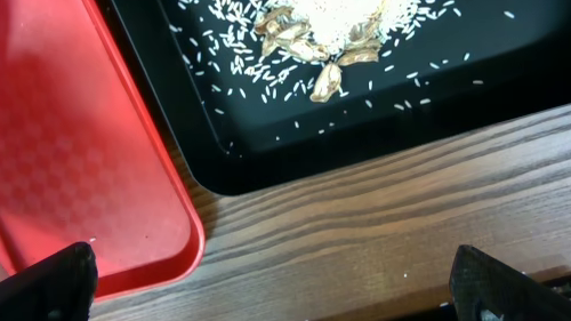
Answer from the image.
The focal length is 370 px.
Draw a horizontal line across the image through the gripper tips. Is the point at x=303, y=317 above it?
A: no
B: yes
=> A
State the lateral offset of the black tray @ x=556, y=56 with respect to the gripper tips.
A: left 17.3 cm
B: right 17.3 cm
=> B
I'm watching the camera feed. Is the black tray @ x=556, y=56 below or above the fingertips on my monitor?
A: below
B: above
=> B
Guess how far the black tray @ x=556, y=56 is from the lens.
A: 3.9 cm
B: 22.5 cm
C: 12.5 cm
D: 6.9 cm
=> B
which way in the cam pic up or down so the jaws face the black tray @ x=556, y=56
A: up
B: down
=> A
